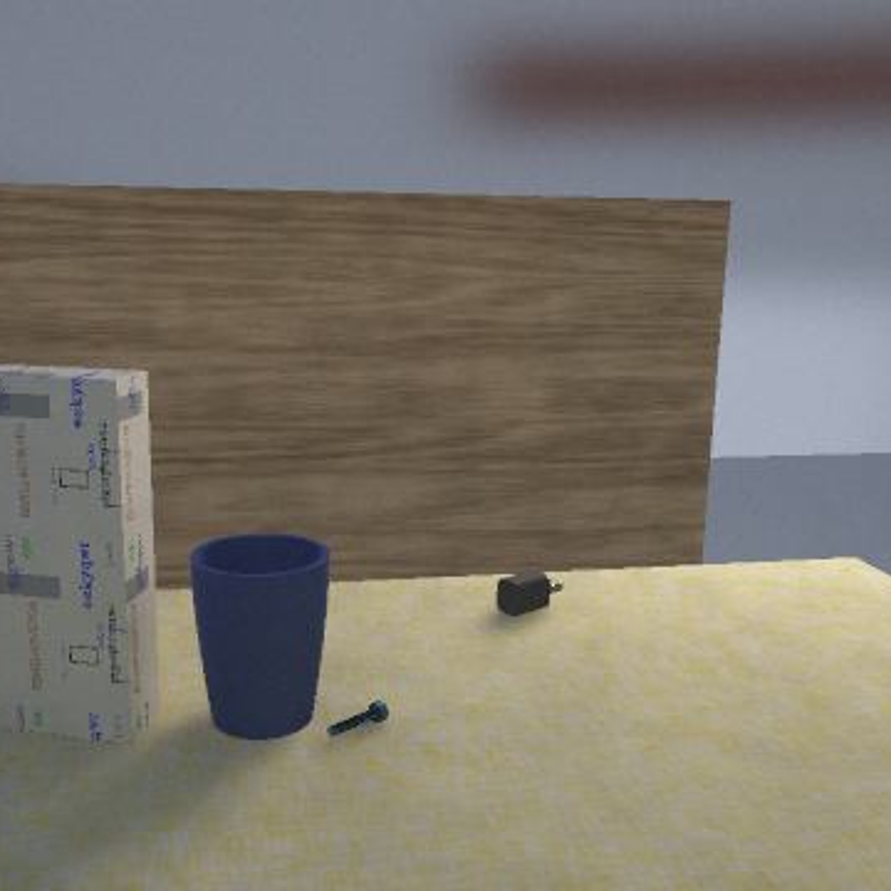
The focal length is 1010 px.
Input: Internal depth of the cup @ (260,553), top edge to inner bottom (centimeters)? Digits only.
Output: 9.1
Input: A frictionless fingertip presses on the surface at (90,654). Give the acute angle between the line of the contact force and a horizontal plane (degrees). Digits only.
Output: 0
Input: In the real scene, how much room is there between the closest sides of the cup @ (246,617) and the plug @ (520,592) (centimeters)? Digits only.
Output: 18.8
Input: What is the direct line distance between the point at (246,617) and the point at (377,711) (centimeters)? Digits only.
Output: 9.9
